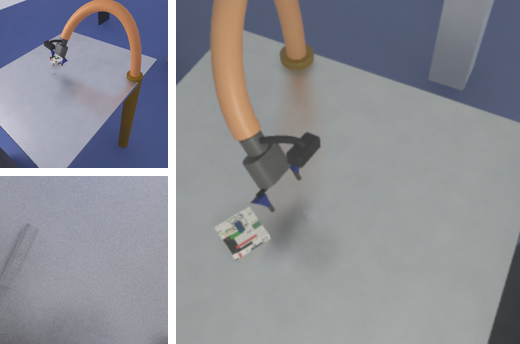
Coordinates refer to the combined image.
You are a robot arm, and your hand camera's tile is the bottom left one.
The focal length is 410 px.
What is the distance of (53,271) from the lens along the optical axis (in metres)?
0.200

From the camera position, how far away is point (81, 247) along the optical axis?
20.4cm

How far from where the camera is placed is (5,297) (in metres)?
0.194

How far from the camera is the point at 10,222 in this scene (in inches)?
7.69

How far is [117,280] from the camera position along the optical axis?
209 millimetres
